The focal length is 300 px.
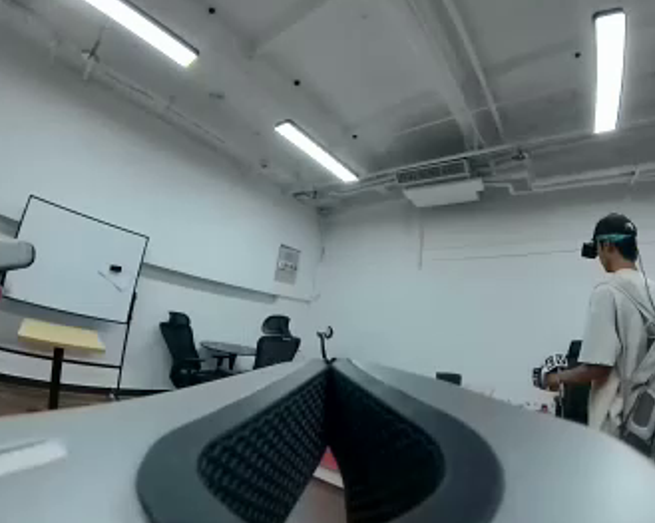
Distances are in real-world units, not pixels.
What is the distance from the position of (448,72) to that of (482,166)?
54.06 inches

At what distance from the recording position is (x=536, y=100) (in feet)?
8.55

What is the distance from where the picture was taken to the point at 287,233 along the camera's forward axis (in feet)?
15.60

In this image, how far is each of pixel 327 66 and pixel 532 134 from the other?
273.0 centimetres

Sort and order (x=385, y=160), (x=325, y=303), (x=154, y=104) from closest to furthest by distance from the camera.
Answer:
(x=154, y=104) < (x=385, y=160) < (x=325, y=303)

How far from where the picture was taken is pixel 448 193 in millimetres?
3574

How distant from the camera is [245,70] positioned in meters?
2.63

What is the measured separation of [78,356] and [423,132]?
4628 mm

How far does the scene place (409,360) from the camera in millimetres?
3961

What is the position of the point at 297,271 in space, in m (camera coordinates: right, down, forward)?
(-0.491, 0.167, 4.930)

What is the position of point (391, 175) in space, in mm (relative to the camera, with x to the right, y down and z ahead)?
(876, -1163, 3924)

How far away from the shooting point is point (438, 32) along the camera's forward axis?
2.03 m

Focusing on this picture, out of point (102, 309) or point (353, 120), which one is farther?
point (353, 120)

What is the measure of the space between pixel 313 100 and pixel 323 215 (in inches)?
99.52

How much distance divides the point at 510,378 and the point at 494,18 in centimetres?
374.0

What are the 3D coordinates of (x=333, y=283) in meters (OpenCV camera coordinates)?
(0.098, 0.367, 5.012)

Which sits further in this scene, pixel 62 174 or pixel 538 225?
pixel 538 225

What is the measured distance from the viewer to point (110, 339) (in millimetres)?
2773

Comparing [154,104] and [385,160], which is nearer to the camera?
[154,104]

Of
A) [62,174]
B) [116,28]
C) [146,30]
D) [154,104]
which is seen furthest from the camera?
[154,104]

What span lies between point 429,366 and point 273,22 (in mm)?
4269

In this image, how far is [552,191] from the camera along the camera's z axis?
3144 millimetres

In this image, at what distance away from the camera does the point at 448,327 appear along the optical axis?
3728 millimetres
